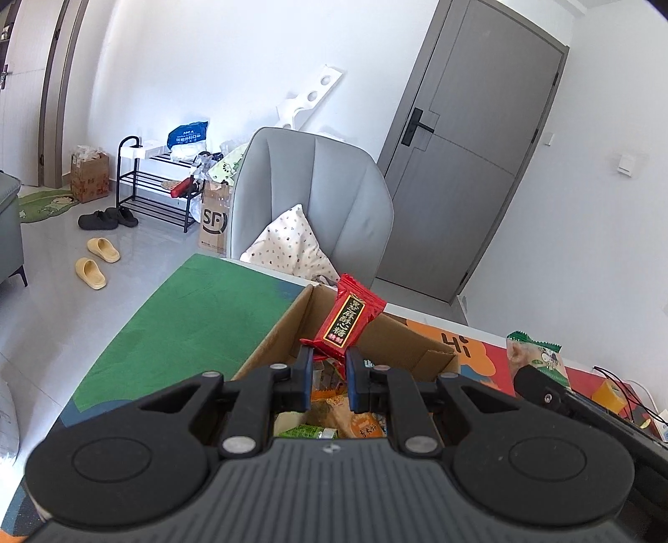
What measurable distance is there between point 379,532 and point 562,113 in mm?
1967

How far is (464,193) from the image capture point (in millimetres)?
1661

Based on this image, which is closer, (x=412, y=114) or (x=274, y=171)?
(x=274, y=171)

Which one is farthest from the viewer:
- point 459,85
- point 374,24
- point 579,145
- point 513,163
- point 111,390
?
point 513,163

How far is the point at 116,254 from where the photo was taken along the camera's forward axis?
4.447 ft

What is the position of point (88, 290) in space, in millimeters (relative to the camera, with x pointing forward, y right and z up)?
(1124, -1121, -49)

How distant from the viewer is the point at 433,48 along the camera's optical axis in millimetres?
1257

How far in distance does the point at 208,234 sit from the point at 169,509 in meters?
1.73

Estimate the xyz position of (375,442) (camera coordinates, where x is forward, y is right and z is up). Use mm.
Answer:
(60, 10, -35)

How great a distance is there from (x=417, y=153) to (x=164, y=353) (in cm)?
165.6

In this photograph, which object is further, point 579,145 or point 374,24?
point 374,24

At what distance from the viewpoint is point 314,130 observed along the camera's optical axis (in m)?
1.57

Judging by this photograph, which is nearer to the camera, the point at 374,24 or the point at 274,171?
the point at 274,171

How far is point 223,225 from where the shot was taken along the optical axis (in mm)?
1575

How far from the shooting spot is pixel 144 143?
1600 mm

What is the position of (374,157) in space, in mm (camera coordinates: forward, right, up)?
(1626, 246, 681)

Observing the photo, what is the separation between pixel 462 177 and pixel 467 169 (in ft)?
0.18

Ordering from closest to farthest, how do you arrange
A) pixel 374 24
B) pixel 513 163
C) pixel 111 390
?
pixel 111 390
pixel 374 24
pixel 513 163

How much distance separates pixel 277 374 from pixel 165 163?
2015 mm

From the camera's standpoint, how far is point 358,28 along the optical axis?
124.8 cm

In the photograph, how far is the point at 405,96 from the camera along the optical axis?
1.42 metres

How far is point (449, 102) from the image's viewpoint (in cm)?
140.5

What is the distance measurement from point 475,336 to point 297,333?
0.34m
